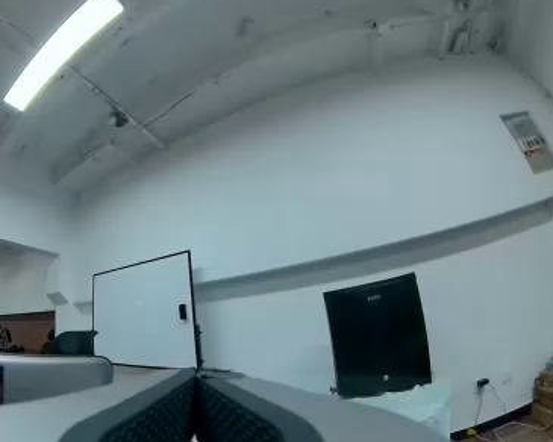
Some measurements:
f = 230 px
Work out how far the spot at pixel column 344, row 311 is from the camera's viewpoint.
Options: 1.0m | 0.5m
1.0m
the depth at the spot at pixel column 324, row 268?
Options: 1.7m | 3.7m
1.7m
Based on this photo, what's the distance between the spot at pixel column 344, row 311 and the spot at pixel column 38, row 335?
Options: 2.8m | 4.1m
4.1m
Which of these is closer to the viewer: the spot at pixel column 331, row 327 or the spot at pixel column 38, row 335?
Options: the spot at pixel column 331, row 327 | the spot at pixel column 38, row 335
the spot at pixel column 331, row 327
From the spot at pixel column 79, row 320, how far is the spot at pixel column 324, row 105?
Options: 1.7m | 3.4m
3.4m
